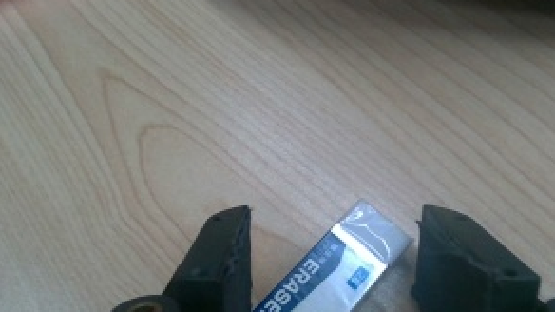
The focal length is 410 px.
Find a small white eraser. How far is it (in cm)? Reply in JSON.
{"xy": [329, 286], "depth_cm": 9.7}
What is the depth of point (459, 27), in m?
0.14
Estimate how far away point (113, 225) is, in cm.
11.9
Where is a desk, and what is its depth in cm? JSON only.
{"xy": [69, 158], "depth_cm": 12.9}
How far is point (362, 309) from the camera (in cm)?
10.6
